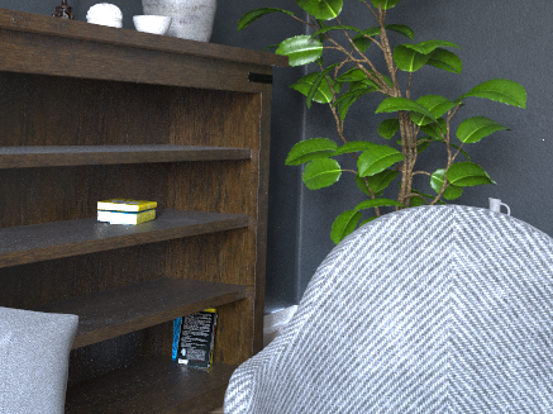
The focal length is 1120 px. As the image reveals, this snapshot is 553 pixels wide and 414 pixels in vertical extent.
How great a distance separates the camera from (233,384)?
167cm

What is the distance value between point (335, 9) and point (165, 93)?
67 cm

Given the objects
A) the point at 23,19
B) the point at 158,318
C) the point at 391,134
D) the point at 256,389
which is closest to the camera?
the point at 256,389

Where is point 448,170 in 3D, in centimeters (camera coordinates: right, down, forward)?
(58, -13, 388)

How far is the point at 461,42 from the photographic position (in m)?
5.00

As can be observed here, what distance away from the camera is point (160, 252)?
401cm

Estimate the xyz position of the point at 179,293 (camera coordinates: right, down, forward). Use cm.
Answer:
(-32, 28, 369)

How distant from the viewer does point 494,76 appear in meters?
4.96

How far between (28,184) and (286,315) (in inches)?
88.3

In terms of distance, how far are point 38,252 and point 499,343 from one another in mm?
1254

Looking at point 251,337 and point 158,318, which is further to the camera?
point 251,337

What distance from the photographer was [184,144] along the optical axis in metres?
4.00

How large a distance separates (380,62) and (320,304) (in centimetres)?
344

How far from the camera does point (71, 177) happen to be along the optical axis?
3445mm

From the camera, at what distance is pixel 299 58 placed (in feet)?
13.6

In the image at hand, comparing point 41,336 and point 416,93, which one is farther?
point 416,93

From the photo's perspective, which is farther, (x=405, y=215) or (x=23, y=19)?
(x=23, y=19)

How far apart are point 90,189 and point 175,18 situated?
608 millimetres

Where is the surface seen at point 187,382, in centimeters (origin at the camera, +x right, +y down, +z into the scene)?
(-29, 57, 366)

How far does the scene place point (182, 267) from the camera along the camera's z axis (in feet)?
13.2

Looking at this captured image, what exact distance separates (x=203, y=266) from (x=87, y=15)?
113 centimetres

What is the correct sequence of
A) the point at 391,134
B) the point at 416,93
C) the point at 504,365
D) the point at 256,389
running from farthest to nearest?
the point at 416,93
the point at 391,134
the point at 504,365
the point at 256,389

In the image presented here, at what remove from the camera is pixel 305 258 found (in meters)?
5.35
